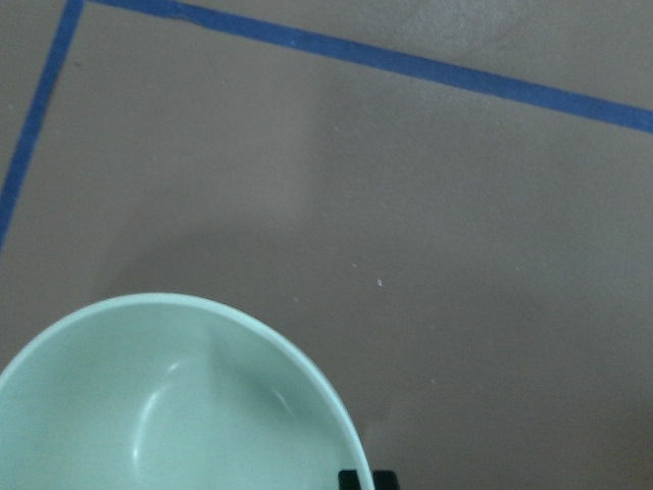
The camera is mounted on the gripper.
Query: Depth estimate for pixel <52, 231>, please. (Unit: centimeters) Roughly is fine. Leave out the unit.
Result: 22
Query: What depth would a depth sensor at the camera report for pixel <483, 194> in centimeters? Roughly is fine. Leave out the unit.
Result: 21
Query: How far does pixel <341, 169> lie from the point of view of this shot in centimeters? Roughly is fine. Leave out the unit.
Result: 22
